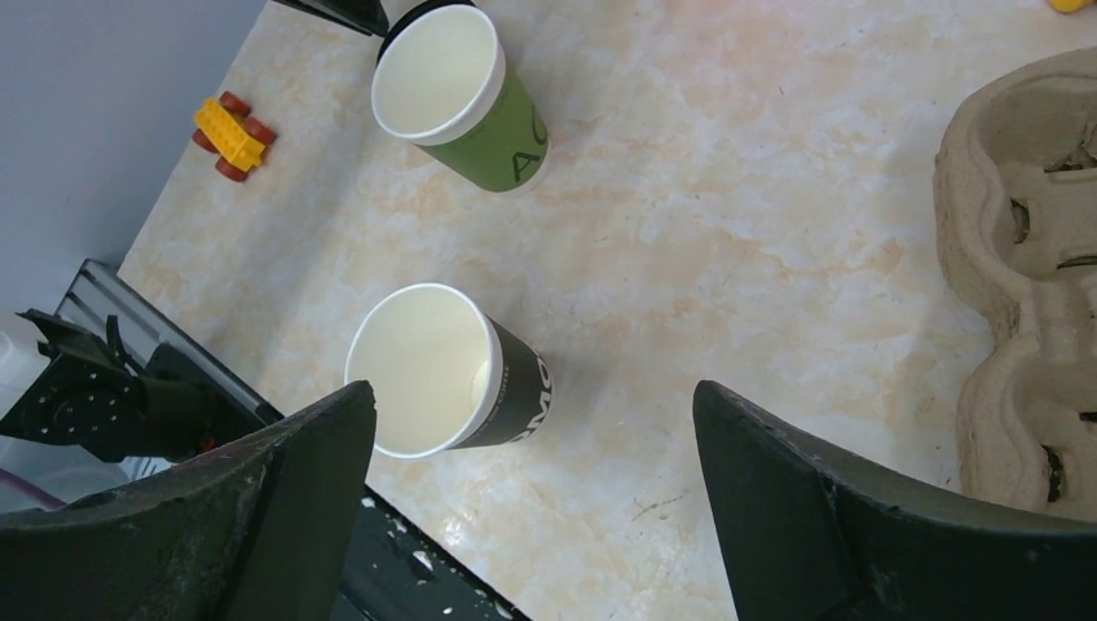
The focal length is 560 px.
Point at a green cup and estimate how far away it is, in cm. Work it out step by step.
Location: (462, 67)
Endpoints: (397, 136), (517, 75)
Size in the image = sqrt((517 - 397)^2 + (136 - 75)^2) = 135 px
Real size: about 8.1 cm
Depth = focal length * real size / size in the image = 560 * 8.1 / 135 = 33.6 cm
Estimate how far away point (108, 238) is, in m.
0.65
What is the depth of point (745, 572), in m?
0.11
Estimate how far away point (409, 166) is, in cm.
46.8
